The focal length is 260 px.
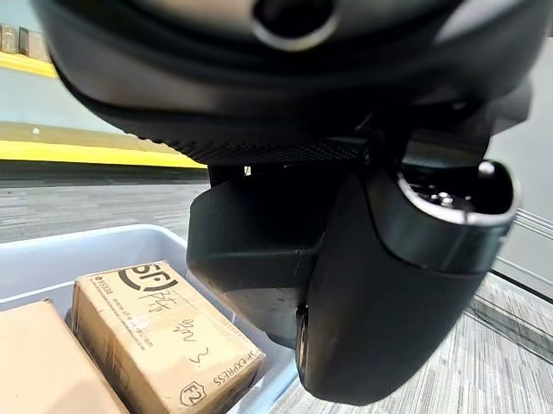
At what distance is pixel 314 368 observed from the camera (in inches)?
3.68

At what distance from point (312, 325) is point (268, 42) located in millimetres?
82

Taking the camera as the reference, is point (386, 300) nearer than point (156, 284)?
Yes

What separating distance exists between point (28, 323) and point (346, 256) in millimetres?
473

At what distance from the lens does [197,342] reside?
0.37 metres

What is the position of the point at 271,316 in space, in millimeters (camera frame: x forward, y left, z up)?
(112, 6, -42)

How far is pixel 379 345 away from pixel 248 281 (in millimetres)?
47

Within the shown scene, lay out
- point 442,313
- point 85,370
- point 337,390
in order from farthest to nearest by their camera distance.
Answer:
1. point 85,370
2. point 337,390
3. point 442,313

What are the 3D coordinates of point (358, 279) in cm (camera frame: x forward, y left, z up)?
(6.9, -1.9, -1.6)

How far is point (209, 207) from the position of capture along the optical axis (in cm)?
9.9

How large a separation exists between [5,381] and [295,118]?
427mm

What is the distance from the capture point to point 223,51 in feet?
0.15

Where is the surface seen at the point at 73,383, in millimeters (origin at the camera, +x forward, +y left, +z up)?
(309, 251, -196)

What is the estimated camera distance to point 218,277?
0.314 feet

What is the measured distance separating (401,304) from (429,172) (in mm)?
33

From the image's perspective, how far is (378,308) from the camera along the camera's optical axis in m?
0.07

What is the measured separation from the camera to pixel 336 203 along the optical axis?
0.252 ft

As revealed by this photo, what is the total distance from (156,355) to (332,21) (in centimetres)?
40.4

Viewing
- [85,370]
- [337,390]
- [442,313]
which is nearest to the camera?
[442,313]

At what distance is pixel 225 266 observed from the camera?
0.09 metres

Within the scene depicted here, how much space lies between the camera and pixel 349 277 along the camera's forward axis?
0.07m

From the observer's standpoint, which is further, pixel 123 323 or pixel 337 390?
pixel 123 323

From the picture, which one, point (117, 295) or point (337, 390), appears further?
point (117, 295)
